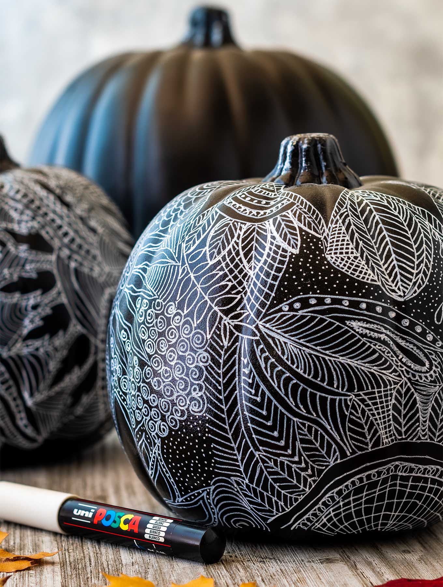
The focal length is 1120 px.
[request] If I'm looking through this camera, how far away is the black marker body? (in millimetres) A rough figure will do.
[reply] 511 millimetres
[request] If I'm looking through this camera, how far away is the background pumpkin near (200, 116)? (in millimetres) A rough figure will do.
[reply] 772 millimetres
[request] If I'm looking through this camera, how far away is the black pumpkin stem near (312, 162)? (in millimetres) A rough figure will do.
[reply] 538 millimetres
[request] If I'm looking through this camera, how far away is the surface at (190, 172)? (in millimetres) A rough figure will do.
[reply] 766 millimetres
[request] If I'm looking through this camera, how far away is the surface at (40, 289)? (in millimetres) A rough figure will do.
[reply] 625 millimetres
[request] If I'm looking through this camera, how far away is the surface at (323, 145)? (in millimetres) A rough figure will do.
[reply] 535 millimetres
